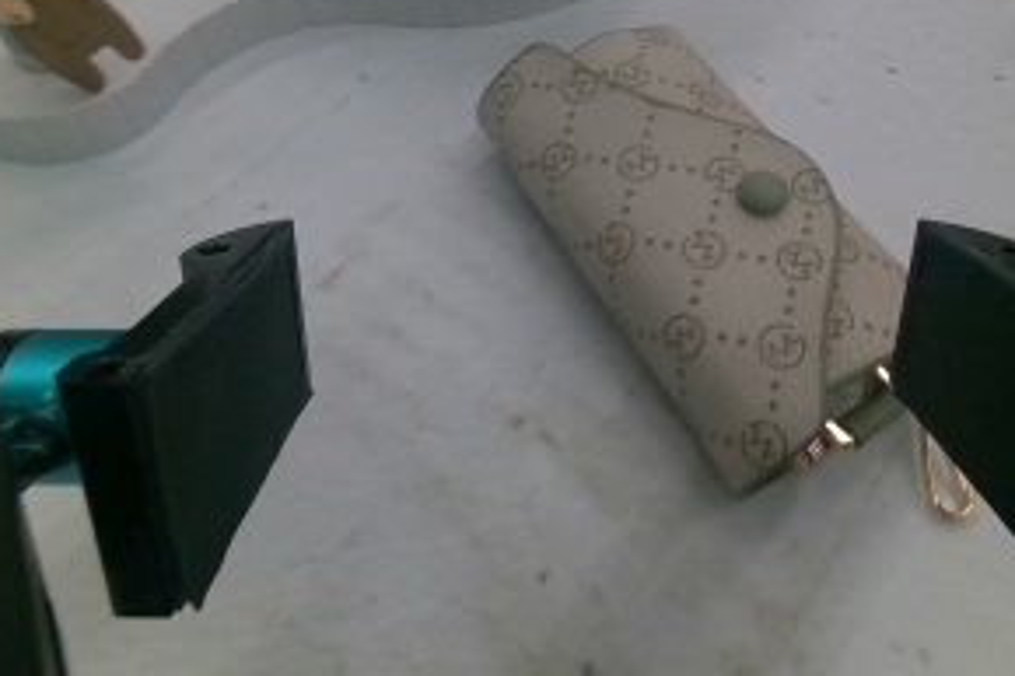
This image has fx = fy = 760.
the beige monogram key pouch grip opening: 5.1 centimetres
